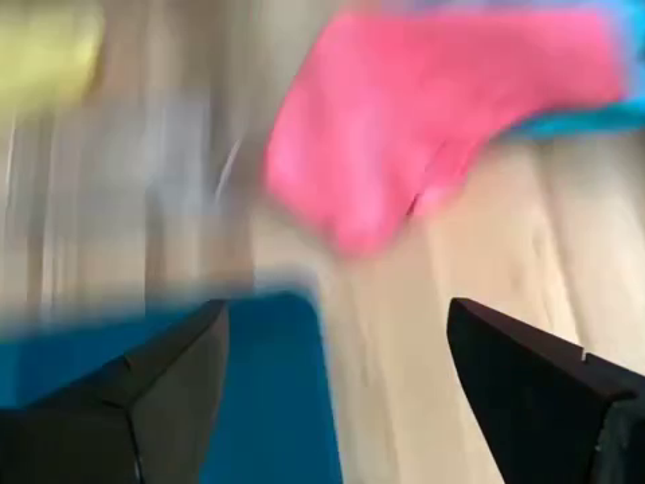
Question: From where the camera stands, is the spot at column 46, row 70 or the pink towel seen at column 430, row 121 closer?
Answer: The pink towel seen at column 430, row 121

